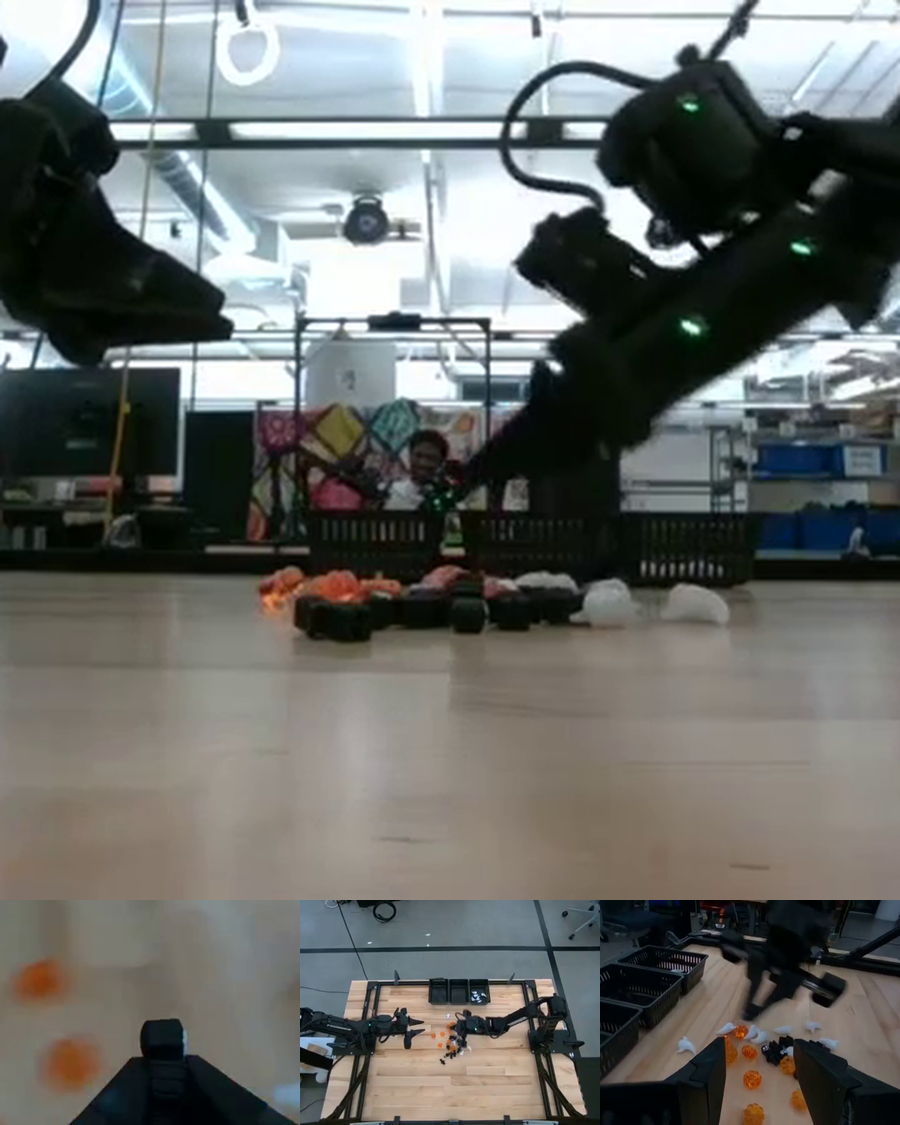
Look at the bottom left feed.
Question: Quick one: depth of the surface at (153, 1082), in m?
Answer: That's 0.094 m.

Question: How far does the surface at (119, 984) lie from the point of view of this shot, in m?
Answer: Roughly 0.214 m.

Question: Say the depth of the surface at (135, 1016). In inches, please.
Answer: Estimated at 8.0 in.

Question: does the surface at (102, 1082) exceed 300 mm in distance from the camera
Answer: nope

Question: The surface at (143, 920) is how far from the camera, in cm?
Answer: 25.0 cm or so.

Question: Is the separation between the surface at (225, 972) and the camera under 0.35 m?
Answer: yep

